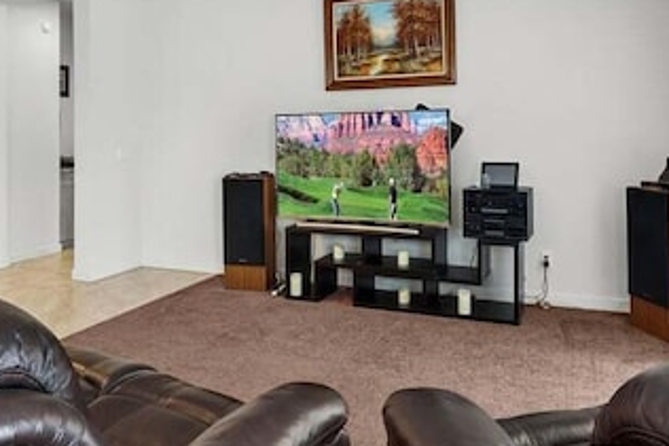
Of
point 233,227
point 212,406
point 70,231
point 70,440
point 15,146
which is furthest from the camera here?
point 70,231

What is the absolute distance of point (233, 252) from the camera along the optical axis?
15.2 feet

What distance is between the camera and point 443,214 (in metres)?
3.91

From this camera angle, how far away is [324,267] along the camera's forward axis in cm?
439

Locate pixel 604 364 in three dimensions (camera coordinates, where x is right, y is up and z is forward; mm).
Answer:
(1409, -719, 3089)

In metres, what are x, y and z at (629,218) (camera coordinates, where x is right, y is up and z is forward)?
(1.83, 0.03, 3.52)

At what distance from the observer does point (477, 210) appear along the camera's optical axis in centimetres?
377

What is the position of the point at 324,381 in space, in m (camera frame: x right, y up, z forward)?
(-0.03, -0.74, 2.98)

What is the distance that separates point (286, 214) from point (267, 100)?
99 cm

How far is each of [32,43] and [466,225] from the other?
4.37 metres

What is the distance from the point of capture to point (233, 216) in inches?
182

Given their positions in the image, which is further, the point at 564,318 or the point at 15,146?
the point at 15,146

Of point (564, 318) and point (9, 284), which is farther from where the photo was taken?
point (9, 284)

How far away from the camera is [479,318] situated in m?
3.82

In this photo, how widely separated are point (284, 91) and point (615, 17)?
2517 millimetres

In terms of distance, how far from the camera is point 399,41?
4.18m

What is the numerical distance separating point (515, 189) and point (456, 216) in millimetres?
544

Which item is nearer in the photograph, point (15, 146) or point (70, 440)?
point (70, 440)

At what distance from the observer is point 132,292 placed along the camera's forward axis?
462 cm

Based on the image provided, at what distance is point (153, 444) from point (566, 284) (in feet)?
10.5

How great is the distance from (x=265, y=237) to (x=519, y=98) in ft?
7.04

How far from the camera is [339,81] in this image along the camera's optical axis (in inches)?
174

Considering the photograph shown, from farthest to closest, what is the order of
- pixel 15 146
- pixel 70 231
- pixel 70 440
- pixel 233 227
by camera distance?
pixel 70 231 → pixel 15 146 → pixel 233 227 → pixel 70 440
